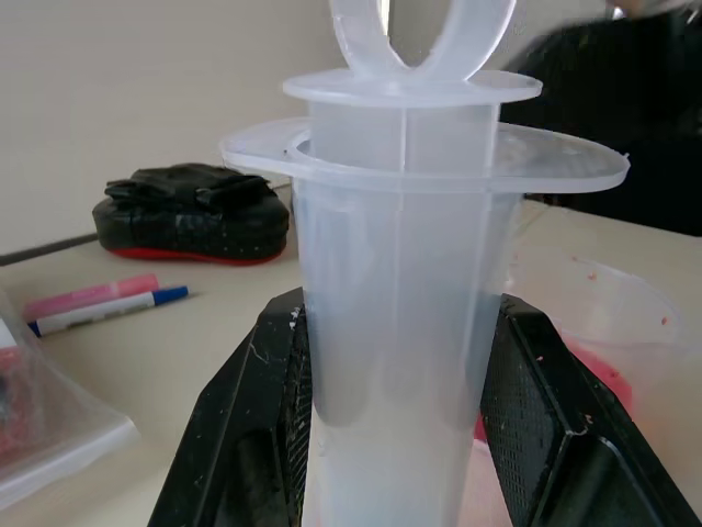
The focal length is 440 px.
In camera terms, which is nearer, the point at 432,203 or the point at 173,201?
the point at 432,203

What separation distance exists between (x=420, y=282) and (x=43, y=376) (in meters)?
0.28

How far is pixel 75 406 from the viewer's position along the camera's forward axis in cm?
25.3

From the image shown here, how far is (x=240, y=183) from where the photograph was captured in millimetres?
479

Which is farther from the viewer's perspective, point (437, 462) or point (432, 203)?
point (437, 462)

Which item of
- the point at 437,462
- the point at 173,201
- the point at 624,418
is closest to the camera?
the point at 624,418

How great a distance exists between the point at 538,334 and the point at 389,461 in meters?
0.04

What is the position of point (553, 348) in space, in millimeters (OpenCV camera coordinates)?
(32, 13, 67)

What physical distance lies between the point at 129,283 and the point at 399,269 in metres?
0.39

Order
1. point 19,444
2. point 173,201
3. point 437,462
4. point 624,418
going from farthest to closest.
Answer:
1. point 173,201
2. point 19,444
3. point 437,462
4. point 624,418

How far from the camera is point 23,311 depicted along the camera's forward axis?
1.186 ft

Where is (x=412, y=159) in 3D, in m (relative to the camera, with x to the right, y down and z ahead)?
(0.010, -0.017, 0.066)

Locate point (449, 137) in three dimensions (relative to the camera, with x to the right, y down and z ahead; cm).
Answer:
(1.5, -2.0, 6.5)

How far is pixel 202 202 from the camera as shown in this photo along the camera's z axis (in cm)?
44.0

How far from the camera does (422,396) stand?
0.08m

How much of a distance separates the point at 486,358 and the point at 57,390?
0.901ft

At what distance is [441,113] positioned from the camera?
2.49 inches

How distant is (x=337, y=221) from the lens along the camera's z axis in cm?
6.8

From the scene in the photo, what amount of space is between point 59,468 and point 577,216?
67.9 centimetres

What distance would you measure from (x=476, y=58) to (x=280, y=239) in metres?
0.44

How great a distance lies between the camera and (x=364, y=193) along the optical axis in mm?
64

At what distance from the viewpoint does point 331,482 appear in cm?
9.2
